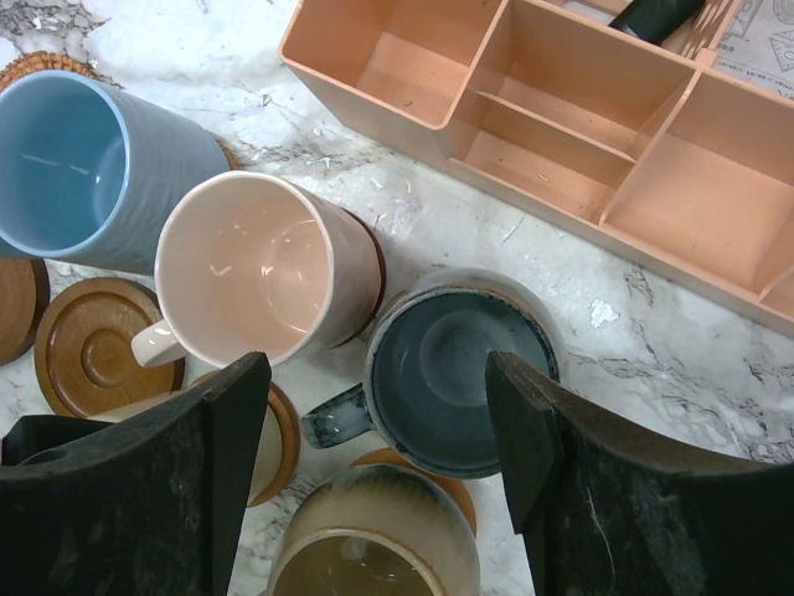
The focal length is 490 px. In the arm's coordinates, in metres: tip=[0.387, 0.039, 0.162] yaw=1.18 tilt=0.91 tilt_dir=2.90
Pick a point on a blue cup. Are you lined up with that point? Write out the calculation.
Blue cup: pixel (97, 162)
Going straight down, the gripper lands at: (426, 337)
Offset right in the image ≈ -0.210 m
Offset up in the image ≈ 0.110 m
Image right, in the arm's axes = (cos(yaw), sin(yaw)) = (cos(1.18), sin(1.18)) = (0.381, 0.925)
Image up, in the arm's axes = (-sin(yaw), cos(yaw)) = (-0.925, 0.381)
Move = offset right × image right + offset up × image up = -0.210 × (0.381, 0.925) + 0.110 × (-0.925, 0.381) = (-0.182, -0.152) m
New position = tip + move = (0.387, 0.039) + (-0.182, -0.152) = (0.205, -0.113) m
Distance to move = √((-0.182)² + (-0.152)²) = 0.237 m
Lined up (within 0.02 m)? 0.237 ≥ 0.02, so no
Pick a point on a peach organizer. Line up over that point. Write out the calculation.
Peach organizer: pixel (608, 133)
Going straight down, the gripper lands at: (426, 337)
Offset right in the image ≈ 0.099 m
Offset up in the image ≈ 0.109 m
Image right, in the arm's axes = (cos(yaw), sin(yaw)) = (cos(1.18), sin(1.18)) = (0.381, 0.925)
Image up, in the arm's axes = (-sin(yaw), cos(yaw)) = (-0.925, 0.381)
Move = offset right × image right + offset up × image up = 0.099 × (0.381, 0.925) + 0.109 × (-0.925, 0.381) = (-0.063, 0.133) m
New position = tip + move = (0.387, 0.039) + (-0.063, 0.133) = (0.324, 0.172) m
Distance to move = √((-0.063)² + 0.133²) = 0.147 m
Lined up already (within 0.02 m)? 0.147 ≥ 0.02, so no
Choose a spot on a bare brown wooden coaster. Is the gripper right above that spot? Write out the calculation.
Bare brown wooden coaster: pixel (89, 373)
Going straight down, the gripper lands at: (426, 337)
Offset right in the image ≈ -0.234 m
Offset up in the image ≈ -0.027 m
Image right, in the arm's axes = (cos(yaw), sin(yaw)) = (cos(1.18), sin(1.18)) = (0.381, 0.925)
Image up, in the arm's axes = (-sin(yaw), cos(yaw)) = (-0.925, 0.381)
Move = offset right × image right + offset up × image up = -0.234 × (0.381, 0.925) + (-0.027) × (-0.925, 0.381) = (-0.064, -0.227) m
New position = tip + move = (0.387, 0.039) + (-0.064, -0.227) = (0.323, -0.188) m
Distance to move = √((-0.064)² + (-0.227)²) = 0.236 m
Lined up (within 0.02 m)? 0.236 ≥ 0.02, so no
